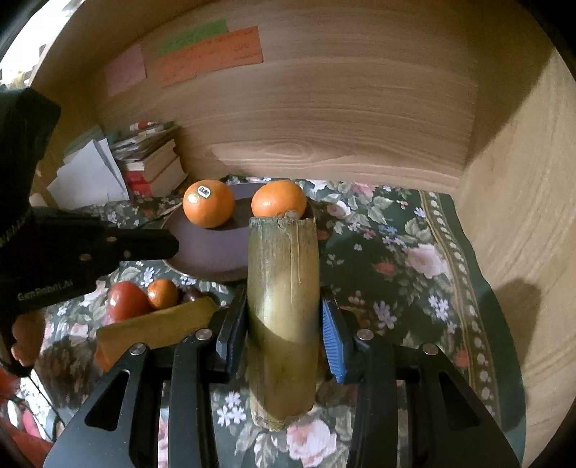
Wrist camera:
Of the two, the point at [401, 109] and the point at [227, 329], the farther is the point at [401, 109].
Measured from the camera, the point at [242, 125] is 32.6 centimeters away.
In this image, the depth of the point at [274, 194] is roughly 24.1 centimeters.
